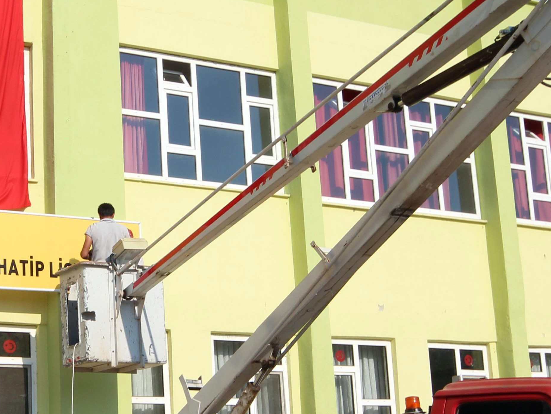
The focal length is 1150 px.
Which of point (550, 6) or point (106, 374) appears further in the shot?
point (106, 374)

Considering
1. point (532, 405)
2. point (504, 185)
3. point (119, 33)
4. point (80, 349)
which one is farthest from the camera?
point (504, 185)

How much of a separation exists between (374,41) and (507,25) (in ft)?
7.59

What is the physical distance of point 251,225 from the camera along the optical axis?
16.4 metres

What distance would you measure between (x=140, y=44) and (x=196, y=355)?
4422mm

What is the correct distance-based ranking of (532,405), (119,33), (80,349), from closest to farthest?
(532,405), (80,349), (119,33)

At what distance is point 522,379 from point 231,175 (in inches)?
214

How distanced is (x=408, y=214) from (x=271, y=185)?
58.1 inches

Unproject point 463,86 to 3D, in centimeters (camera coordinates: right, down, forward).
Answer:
(305, -196, 1941)

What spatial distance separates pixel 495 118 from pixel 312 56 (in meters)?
8.64

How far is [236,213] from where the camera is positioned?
1159cm

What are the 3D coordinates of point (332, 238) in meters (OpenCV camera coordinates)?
(0.82, 0.47, 17.07)

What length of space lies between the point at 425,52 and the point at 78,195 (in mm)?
6301

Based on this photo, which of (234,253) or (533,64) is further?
(234,253)

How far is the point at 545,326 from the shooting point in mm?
19113

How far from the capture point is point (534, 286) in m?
19.2

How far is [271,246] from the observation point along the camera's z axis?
1657 centimetres

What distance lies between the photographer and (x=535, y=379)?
8.24 m

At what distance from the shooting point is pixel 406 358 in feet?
57.3

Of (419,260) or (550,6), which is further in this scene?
(419,260)

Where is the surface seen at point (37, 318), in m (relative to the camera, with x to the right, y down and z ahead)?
(-3.01, 1.40, 14.24)

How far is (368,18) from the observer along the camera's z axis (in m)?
18.8

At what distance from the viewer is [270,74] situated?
17513mm
